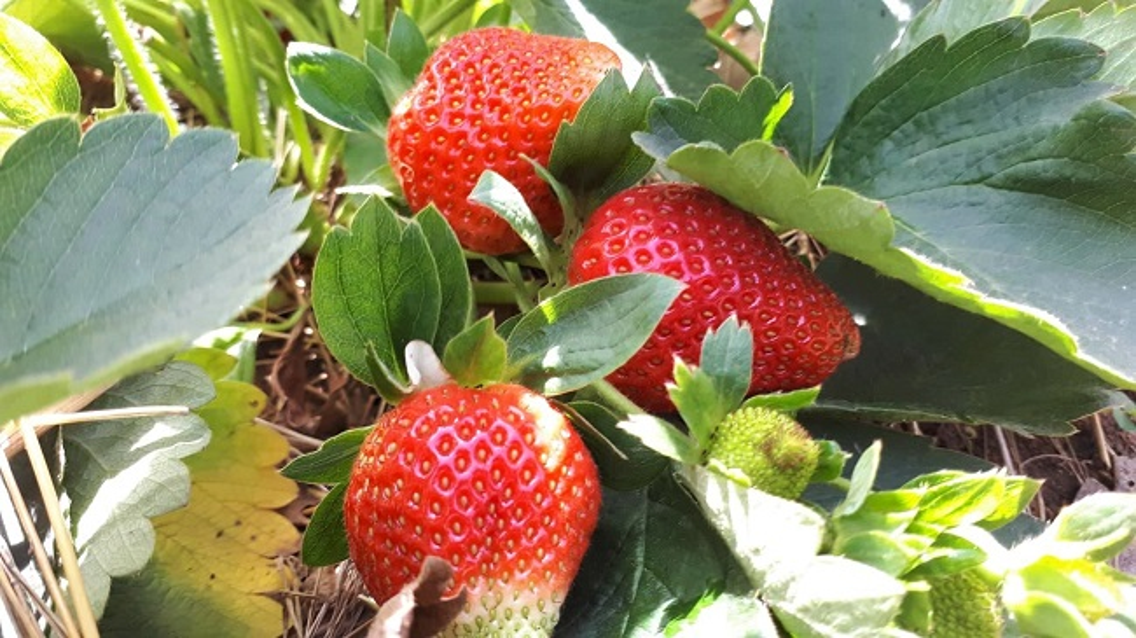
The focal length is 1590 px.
the green leaf @ column 949, row 364 depth beyond the small green berry @ column 764, row 451: 53 mm
camera-to-ripe red strawberry @ column 715, row 289 distance: 225 mm
farther from viewpoint the spot at pixel column 32, row 152 vs the spot at pixel column 429, row 140: the spot at pixel column 429, row 140
the spot at pixel column 916, row 110 depth (from camera): 239 mm
sensor-to-spot at pixel column 986, row 226 distance: 238 mm
